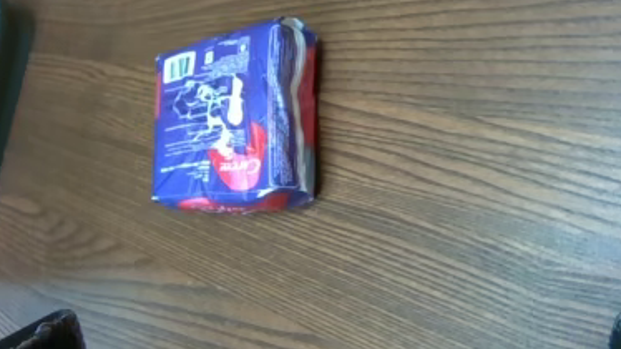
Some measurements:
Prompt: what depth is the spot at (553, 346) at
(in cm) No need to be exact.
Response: around 28 centimeters

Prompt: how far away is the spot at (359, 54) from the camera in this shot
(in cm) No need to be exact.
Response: around 38 centimeters

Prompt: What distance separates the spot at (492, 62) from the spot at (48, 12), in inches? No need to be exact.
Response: around 21 inches

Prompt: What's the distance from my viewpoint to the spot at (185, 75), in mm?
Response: around 399 millimeters

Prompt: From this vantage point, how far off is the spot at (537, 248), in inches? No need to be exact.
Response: around 12 inches

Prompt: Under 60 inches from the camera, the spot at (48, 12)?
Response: yep

